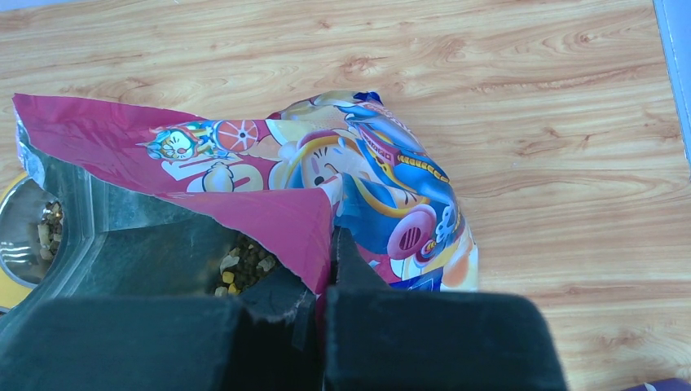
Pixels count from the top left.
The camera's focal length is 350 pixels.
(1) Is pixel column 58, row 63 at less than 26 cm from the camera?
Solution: no
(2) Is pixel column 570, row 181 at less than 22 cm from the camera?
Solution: no
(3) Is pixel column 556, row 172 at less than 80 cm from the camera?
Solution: yes
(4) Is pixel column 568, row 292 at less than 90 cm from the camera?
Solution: yes
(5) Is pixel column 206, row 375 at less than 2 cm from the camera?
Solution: no
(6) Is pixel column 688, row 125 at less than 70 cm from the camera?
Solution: yes
